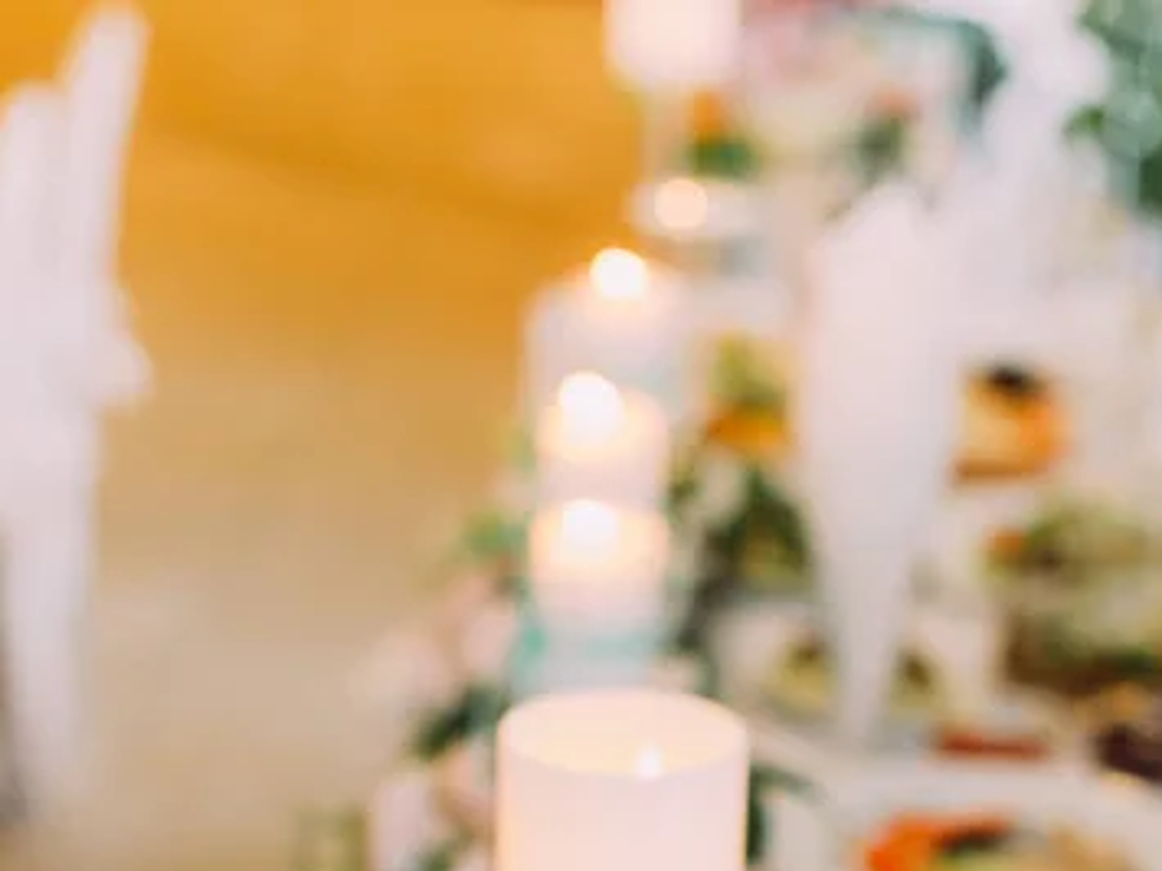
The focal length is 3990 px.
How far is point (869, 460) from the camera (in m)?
1.891
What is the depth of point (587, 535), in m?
1.579
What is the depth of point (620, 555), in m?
1.576
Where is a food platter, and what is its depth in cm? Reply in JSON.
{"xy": [967, 807], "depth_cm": 182.6}
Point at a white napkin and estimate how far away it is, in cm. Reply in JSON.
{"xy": [878, 427], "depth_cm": 188.7}
